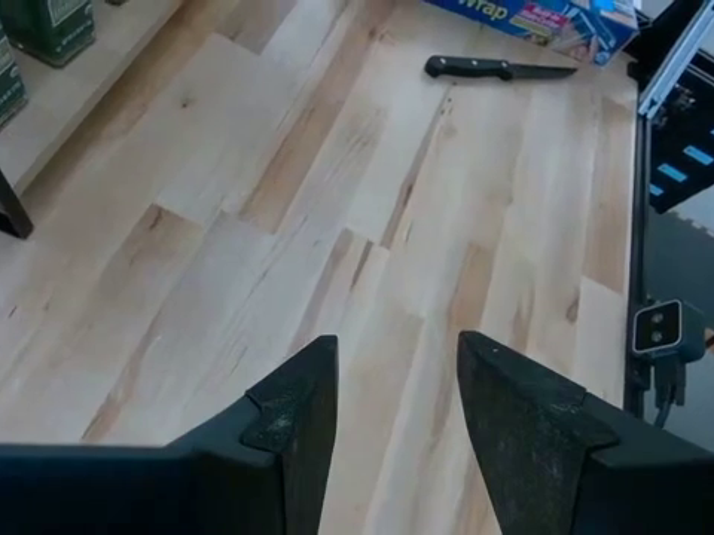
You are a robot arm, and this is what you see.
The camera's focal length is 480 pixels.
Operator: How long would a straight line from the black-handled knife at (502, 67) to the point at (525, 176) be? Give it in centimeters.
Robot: 13.3
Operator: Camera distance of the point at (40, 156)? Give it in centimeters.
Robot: 28.4
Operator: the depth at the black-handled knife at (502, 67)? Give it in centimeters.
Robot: 52.3
